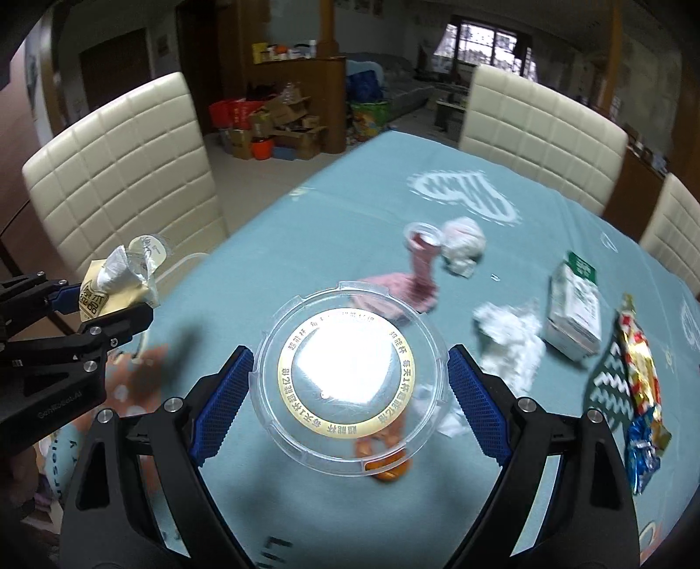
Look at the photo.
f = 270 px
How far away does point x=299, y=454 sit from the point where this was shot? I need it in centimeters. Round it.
approx. 9 cm

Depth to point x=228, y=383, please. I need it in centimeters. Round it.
approx. 8 cm

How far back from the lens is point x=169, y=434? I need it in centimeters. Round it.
approx. 5 cm

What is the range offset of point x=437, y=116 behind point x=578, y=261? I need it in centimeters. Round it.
approx. 245 cm

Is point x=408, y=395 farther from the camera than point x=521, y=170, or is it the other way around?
point x=521, y=170

